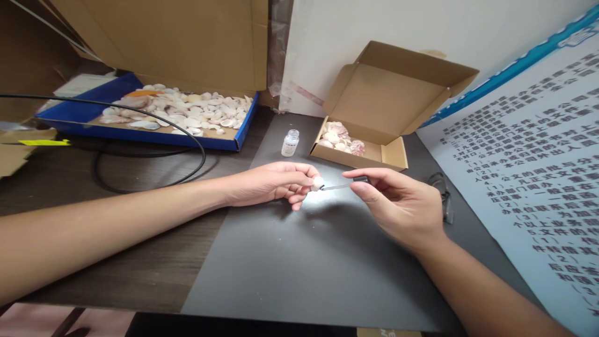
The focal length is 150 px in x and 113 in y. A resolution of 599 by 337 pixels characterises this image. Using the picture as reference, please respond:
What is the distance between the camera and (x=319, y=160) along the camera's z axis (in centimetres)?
29.2

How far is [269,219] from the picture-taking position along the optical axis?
199 mm

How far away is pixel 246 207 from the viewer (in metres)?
0.204

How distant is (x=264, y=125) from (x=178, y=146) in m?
0.167

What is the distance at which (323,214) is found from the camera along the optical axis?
218 millimetres

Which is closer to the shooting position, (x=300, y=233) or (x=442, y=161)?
(x=300, y=233)

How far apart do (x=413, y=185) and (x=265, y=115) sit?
1.081 ft

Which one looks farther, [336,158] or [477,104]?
[477,104]

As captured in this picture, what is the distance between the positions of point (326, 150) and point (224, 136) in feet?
0.624

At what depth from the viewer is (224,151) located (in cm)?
25.9

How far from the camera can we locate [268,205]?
213 millimetres

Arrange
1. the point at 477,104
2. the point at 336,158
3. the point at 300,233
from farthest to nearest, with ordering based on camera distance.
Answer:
1. the point at 477,104
2. the point at 336,158
3. the point at 300,233

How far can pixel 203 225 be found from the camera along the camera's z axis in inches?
7.19

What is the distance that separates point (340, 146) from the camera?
287 mm

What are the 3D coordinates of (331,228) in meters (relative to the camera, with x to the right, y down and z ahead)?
(0.051, 0.114, 0.207)

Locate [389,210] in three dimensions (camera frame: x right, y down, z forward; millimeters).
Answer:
(88, 53, 136)

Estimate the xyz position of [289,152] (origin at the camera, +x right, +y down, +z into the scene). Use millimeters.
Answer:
(-10, -33, 261)

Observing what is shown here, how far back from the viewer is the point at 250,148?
27.3 cm

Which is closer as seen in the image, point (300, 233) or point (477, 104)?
point (300, 233)

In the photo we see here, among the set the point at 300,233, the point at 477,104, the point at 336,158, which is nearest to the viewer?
the point at 300,233

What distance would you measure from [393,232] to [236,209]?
0.185 m

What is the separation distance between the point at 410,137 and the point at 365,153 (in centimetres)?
20.9

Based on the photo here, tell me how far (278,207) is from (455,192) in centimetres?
37.0
